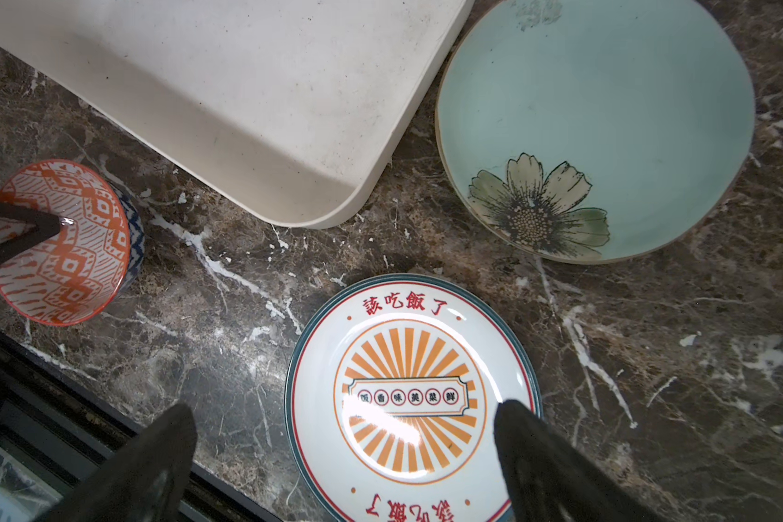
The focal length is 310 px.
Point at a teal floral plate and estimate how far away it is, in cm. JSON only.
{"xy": [594, 110], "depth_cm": 23.0}
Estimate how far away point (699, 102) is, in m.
0.21
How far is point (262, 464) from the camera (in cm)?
25.9
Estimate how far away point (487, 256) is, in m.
0.24
